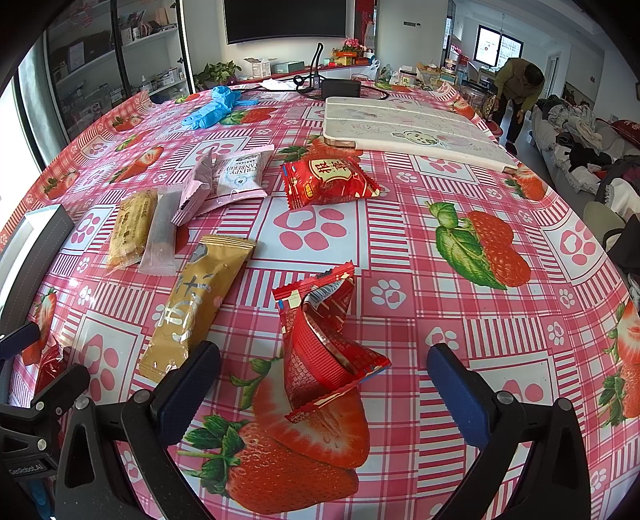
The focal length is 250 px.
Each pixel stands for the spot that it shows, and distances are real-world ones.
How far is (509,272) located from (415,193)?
3.79 inches

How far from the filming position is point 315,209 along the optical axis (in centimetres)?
16.7

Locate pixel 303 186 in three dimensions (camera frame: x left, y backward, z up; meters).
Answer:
(0.012, -0.144, 0.053)

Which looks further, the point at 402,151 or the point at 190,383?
the point at 402,151

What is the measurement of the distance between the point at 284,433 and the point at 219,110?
0.414 m

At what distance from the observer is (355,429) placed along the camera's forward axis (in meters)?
0.091

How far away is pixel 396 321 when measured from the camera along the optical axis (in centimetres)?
12.1

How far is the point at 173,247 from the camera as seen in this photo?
138 millimetres

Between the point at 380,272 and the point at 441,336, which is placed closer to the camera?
the point at 441,336

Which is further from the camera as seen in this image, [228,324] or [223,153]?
[223,153]

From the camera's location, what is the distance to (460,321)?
0.391 feet

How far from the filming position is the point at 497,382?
9.7 centimetres

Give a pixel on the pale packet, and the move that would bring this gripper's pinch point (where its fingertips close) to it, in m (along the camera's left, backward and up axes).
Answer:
[239,175], offset (0.063, -0.037, 0.110)

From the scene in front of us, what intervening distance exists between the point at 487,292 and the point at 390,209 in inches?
3.50

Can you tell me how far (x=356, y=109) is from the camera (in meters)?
0.282

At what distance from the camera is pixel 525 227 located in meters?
0.166

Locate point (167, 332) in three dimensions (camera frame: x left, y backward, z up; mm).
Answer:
(76, -101, -29)

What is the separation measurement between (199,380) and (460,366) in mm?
103
